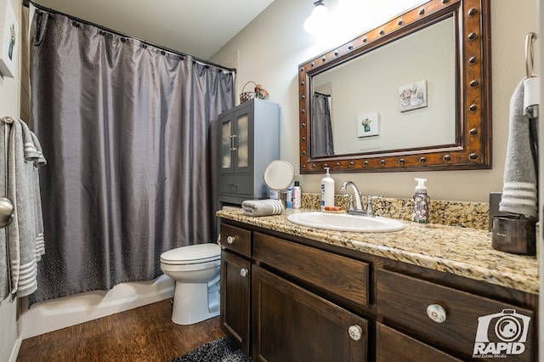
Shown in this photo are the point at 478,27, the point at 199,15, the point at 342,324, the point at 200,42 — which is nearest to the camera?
the point at 342,324

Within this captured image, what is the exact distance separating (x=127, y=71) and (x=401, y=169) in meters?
2.04

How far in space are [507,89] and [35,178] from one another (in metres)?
2.27

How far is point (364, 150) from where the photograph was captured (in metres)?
1.31

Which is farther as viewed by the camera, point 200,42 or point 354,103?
point 200,42

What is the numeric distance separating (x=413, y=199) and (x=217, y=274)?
4.64 ft

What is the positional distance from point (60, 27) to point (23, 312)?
1891mm

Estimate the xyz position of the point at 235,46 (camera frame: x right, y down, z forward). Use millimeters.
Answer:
(-354, -1319, 2383)

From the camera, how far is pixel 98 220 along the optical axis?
1.76m

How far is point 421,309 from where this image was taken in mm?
583

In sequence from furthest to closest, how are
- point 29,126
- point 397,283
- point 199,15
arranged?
1. point 199,15
2. point 29,126
3. point 397,283

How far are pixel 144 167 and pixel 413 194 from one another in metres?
1.85

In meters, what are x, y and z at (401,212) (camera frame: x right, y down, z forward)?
(0.60, 0.14, 1.12)

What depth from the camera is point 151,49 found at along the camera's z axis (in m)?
1.98

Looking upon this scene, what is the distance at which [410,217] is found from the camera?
1082 millimetres

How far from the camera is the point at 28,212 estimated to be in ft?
3.74

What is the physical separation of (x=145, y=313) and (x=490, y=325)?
210 cm

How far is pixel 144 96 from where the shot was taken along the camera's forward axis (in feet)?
6.35

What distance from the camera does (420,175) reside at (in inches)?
43.1

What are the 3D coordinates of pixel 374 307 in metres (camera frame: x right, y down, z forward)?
(0.29, 0.36, 0.69)

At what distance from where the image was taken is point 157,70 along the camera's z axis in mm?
2014

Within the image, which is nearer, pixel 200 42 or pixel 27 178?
pixel 27 178
